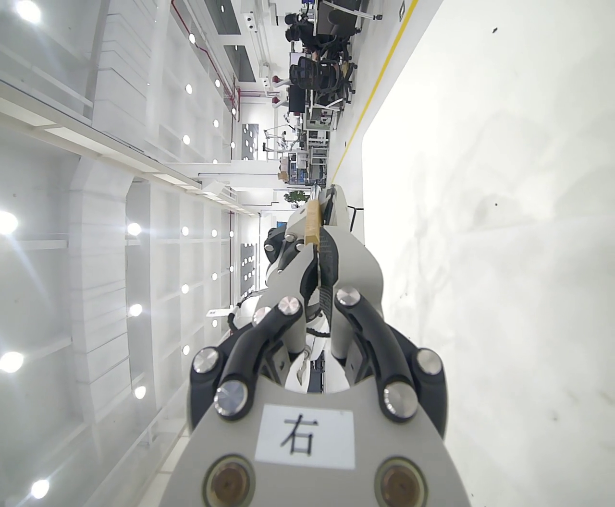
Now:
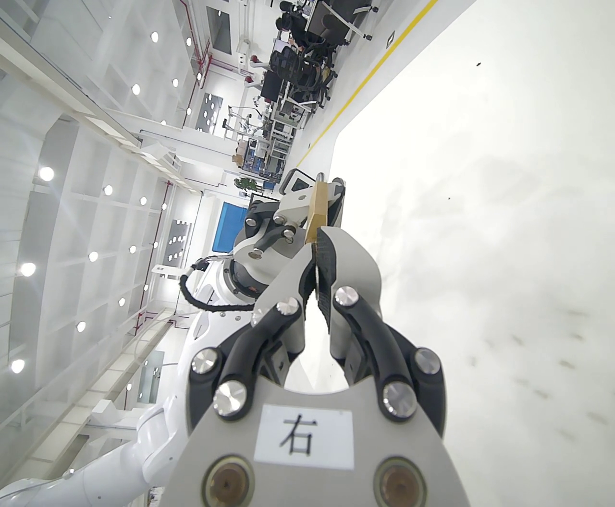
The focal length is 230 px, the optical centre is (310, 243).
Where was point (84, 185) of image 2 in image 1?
[166, 231]
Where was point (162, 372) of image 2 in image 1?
hidden
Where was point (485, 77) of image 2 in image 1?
[504, 43]
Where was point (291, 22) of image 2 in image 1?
[300, 32]
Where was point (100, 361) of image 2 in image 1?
hidden
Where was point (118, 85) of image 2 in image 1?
[171, 140]
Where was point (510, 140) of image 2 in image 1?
[556, 120]
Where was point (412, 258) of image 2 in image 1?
[466, 273]
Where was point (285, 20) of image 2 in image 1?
[293, 32]
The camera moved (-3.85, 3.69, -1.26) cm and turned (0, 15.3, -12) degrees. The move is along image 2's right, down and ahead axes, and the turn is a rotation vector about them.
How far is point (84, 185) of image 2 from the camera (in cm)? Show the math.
In image 1: (166, 231)
Lens distortion: too large to triangulate
Depth by eye ≈ 369.9 cm
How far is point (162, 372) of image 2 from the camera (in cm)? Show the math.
In image 1: hidden, so can't triangulate
Depth by eye ≈ 506.7 cm
